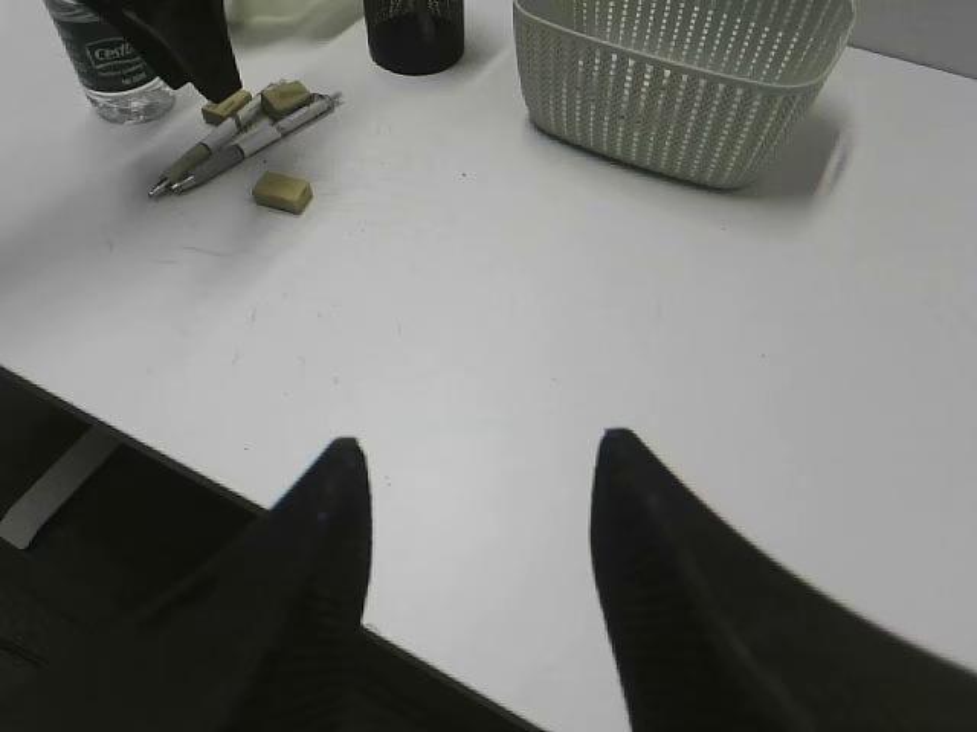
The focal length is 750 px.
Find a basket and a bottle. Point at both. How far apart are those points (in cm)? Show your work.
Basket: at (687, 77), depth ≈ 44.6 cm
Bottle: at (107, 61), depth ≈ 51.4 cm
Offset across the image ≈ 37.9 cm
Depth offset = 51.4 - 44.6 = 6.8 cm
Total distance = √(offset across the image² + depth offset²) = √(37.9² + 6.8²) = 38.5 cm
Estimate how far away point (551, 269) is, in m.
0.465
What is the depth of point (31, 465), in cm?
115.1
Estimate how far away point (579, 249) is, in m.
0.477
